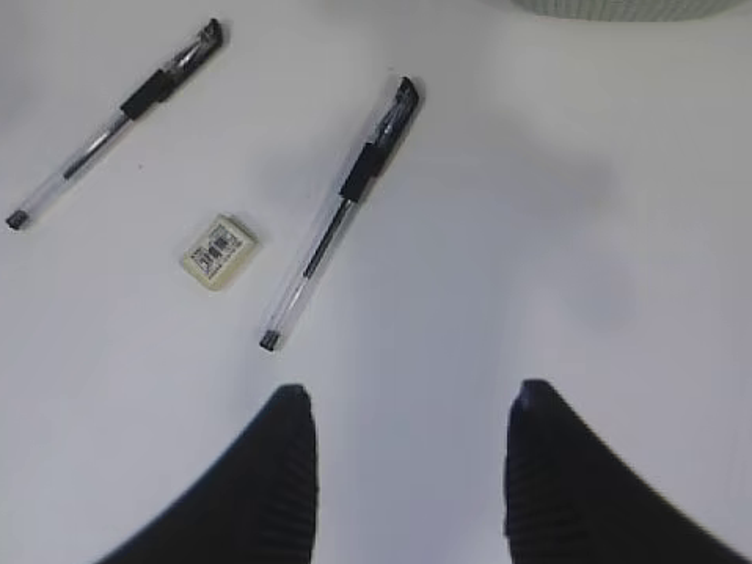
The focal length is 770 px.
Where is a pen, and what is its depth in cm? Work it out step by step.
Position in the image: (164, 84)
Opposite edges: (16, 228), (221, 27)
Size in the image = √((221 - 16)² + (228 - 27)²) = 287 px
Real size ≈ 14.9 cm
Depth = focal length × real size / size in the image = 770 × 14.9 / 287 = 40.0 cm
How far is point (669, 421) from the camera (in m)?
0.344
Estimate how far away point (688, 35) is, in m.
0.373
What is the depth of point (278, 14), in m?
0.407
